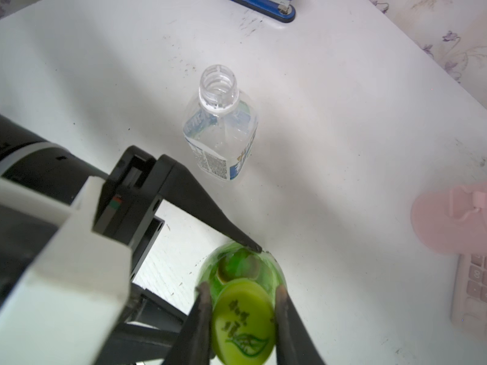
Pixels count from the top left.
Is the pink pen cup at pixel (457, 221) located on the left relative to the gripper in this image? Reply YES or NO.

NO

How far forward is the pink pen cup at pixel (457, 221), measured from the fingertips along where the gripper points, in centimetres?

around 16.2 centimetres

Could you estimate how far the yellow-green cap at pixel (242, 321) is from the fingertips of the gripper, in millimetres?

around 12 millimetres

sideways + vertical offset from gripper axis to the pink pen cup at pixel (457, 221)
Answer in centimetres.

28.7 centimetres to the right, 7.9 centimetres down

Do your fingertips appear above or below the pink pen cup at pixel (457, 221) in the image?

below

